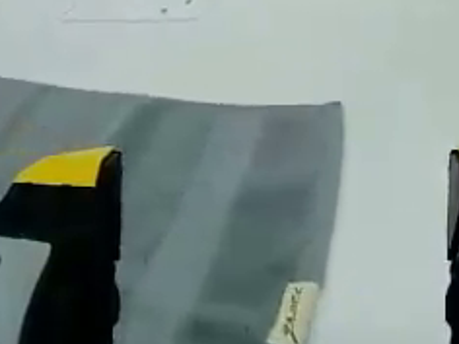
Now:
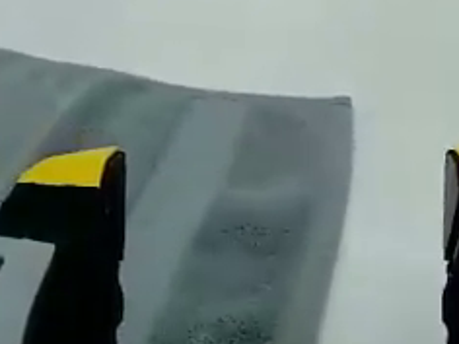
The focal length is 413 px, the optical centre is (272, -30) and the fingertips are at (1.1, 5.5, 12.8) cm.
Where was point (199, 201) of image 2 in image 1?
[228, 191]
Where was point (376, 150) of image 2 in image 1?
[361, 141]
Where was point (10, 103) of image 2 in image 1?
[59, 131]
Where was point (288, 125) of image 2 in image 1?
[292, 128]
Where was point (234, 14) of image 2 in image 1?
[243, 45]
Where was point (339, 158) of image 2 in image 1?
[333, 150]
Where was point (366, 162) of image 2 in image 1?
[356, 151]
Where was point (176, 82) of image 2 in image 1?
[200, 100]
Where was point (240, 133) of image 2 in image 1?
[256, 138]
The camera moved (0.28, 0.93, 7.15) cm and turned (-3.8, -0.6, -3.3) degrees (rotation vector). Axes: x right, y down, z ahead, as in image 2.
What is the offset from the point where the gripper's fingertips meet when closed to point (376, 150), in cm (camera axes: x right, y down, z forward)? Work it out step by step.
In image 1: (361, 141)
Lens distortion: significant, but it mostly cancels in the depth
Corrected for the turn = (361, 141) rotated by (3.8, 0.6, 3.3) degrees = (354, 115)
Shift in y = 115 - 150 = -35 px
Pixels from centre = 115 - (-30) = 145 px
Depth = (focal length * move down - pixels from centre * move ahead) / shift = (413 * 0.93 - 145 * 7.15) / (-35) = (384.09 - 1036.75) / (-35) = -652.66 / (-35) = 18.6 cm
Right of the camera: about 5.2 cm
Down from the camera: about 9.0 cm
From the fingertips = (right, down, depth) - fingertips = (5.2, 9.0, 18.6) - (1.1, 5.5, 12.8) = (4.1, 3.5, 5.8) cm
If I closed now, would that point be between the fingertips? no
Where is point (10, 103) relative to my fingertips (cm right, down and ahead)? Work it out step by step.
In image 1: (59, 131)
Lens distortion: too large to triangulate
Estimated depth: about 26.0 cm
Right of the camera: about -20.3 cm
Down from the camera: about 10.4 cm
From the fingertips = (right, down, depth) - fingertips = (-20.3, 10.4, 26.0) - (1.1, 5.5, 12.8) = (-21.4, 4.9, 13.2) cm
If I closed now, would that point be between the fingertips? no
